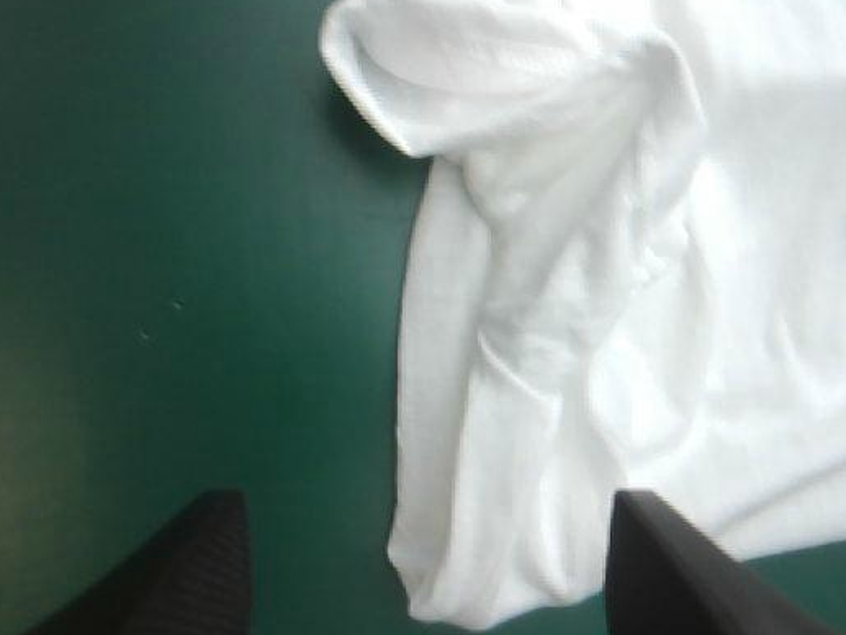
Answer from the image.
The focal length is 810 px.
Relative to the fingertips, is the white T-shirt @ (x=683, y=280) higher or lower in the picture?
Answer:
higher
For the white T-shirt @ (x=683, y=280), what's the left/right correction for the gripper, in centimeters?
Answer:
right by 8.5 cm
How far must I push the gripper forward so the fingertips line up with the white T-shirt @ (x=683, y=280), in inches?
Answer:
roughly 6.1 in
